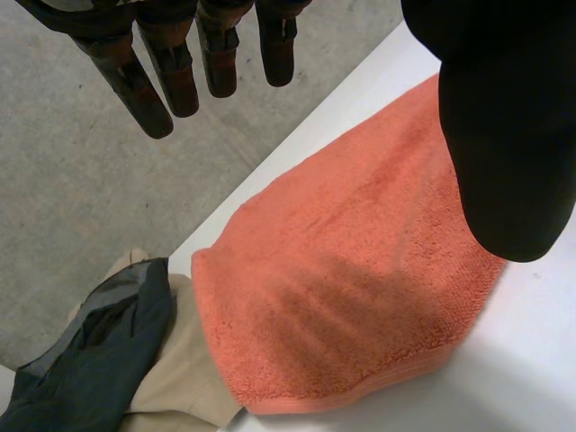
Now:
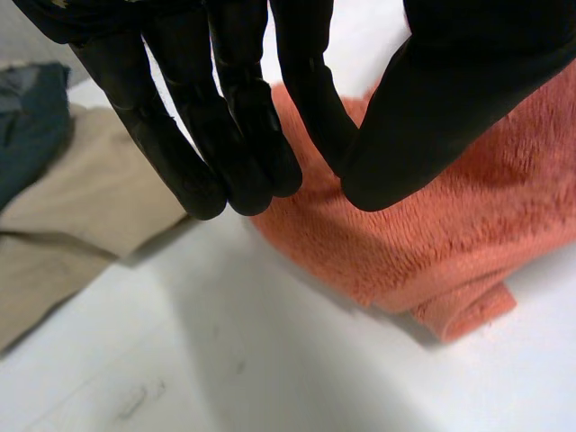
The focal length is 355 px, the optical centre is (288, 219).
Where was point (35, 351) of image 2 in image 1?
out of view
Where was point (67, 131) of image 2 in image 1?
[172, 310]
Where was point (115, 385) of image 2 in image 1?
out of view
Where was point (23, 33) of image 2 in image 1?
[139, 222]
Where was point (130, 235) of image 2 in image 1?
[226, 405]
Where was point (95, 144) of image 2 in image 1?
[192, 319]
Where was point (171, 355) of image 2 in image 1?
out of view
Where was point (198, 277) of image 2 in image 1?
out of view
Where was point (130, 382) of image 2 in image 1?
out of view
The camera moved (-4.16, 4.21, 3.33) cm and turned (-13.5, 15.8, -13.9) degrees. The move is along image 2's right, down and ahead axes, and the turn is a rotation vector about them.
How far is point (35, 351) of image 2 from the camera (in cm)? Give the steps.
In image 1: out of view, so can't triangulate
Depth by eye ≈ 19.7 cm
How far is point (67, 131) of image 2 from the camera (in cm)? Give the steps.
In image 1: (172, 310)
Lens distortion: small
Without the rotation = (172, 310) rotated by (13.5, -15.8, 13.9) degrees = (43, 185)
Parallax in y = 185 - 131 = 54 px
Pixels from centre = 185 - 219 = -34 px
Depth = (focal length * move down - pixels from centre * move ahead) / parallax = (355 * 4.21 - (-34) * 3.33) / 54 = (1494.55 - (-113.22)) / 54 = 1607.77 / 54 = 29.8 cm
